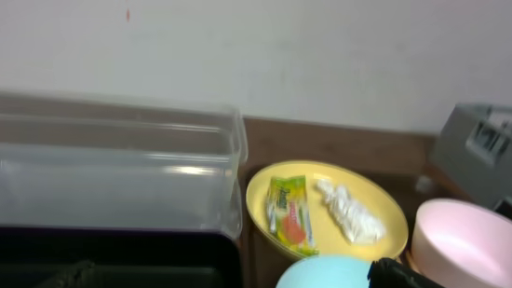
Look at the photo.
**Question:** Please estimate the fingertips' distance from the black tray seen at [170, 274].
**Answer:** 0.203 m

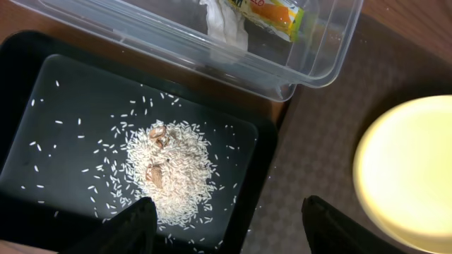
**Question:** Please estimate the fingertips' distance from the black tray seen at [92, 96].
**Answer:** 0.222 m

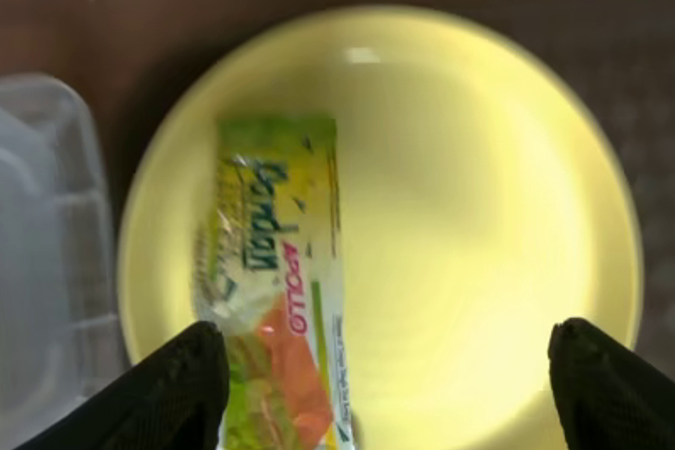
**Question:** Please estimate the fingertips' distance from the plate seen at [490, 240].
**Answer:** 0.133 m

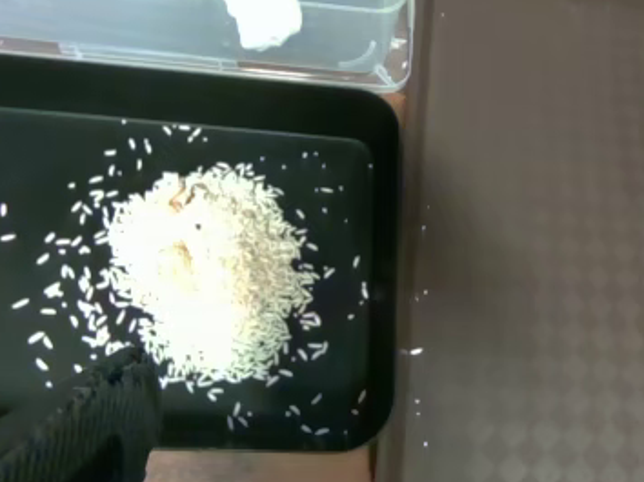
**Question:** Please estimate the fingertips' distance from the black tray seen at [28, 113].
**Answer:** 0.331 m

